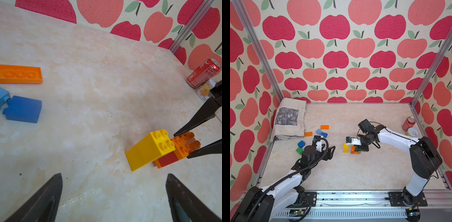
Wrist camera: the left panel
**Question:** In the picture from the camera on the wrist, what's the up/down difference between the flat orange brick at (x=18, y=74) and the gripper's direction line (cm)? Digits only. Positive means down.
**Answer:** -4.0

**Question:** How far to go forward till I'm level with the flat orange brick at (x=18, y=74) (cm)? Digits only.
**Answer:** 15.5

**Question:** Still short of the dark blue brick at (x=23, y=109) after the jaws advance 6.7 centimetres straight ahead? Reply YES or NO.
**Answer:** YES.

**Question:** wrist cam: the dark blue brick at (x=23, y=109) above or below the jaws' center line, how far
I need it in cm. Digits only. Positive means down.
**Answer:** -0.5

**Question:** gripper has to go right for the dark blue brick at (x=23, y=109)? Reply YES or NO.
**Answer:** NO.

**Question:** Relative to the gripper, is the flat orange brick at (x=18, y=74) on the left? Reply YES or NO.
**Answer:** YES.

